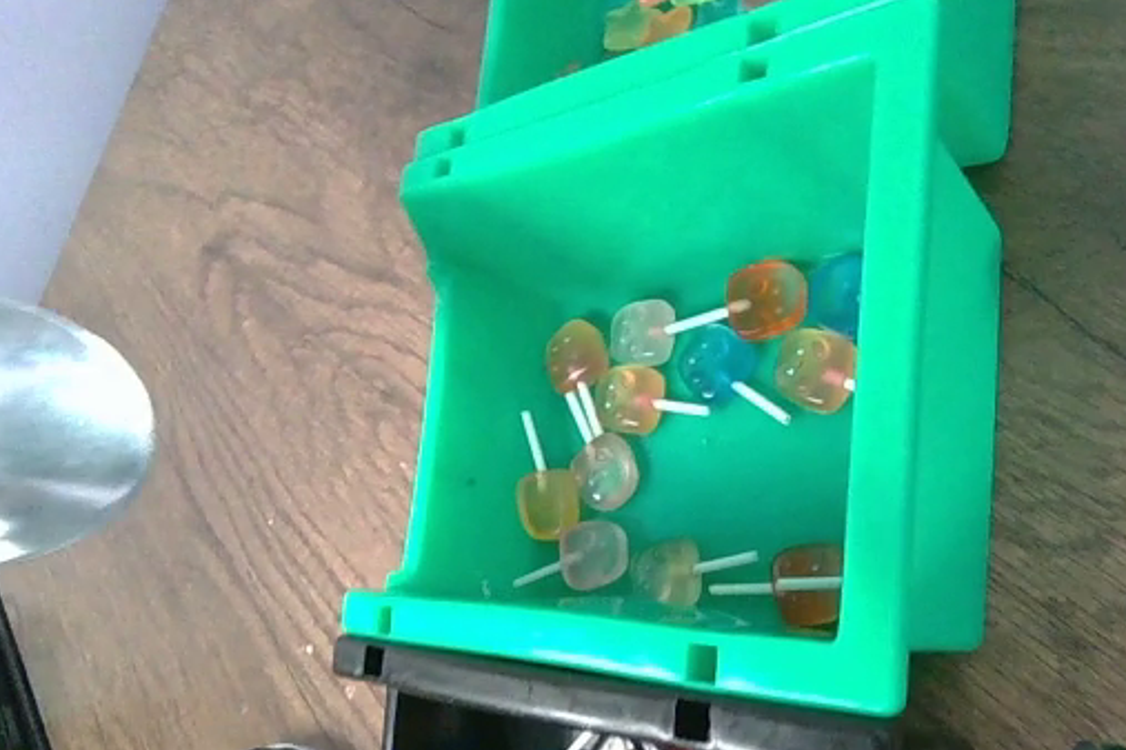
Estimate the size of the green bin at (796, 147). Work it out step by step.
Physical size ≈ 12.1 cm
Edges: (655, 682), (730, 51)
Size in pixels = √((730 − 655)² + (682 − 51)²) = 635 px
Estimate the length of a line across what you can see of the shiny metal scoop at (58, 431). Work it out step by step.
Physical size ≈ 4.6 cm
Edges: (58, 318), (58, 546)
Size in pixels = 546 − 318 = 228 px
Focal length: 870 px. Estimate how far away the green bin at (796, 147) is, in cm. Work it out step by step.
Distance from the camera = focal length × physical size / size in pixels = 870 × 12.1 / 635 = 16.6 cm
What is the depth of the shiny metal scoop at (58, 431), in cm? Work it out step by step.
Distance from the camera = focal length × physical size / size in pixels = 870 × 4.6 / 228 = 17.6 cm
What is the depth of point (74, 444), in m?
0.17
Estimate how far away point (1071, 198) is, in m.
0.20
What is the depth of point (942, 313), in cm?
17.6
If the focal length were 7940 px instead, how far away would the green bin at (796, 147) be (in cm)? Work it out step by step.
Distance from the camera = focal length × physical size / size in pixels = 7940 × 12.1 / 635 = 151.3 cm
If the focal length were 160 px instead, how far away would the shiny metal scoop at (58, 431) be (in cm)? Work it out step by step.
Distance from the camera = focal length × physical size / size in pixels = 160 × 4.6 / 228 = 3.2 cm
